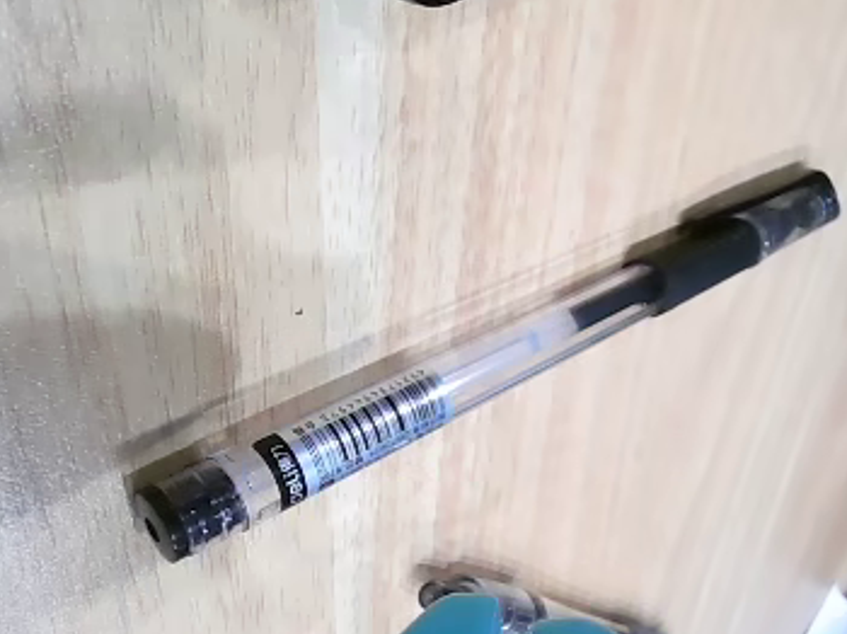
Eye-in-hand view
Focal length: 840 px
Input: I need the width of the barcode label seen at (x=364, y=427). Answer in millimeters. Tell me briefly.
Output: Side to side, the width of the barcode label seen at (x=364, y=427) is about 12 mm.
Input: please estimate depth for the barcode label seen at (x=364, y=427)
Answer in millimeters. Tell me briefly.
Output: The barcode label seen at (x=364, y=427) is at a depth of 155 mm.
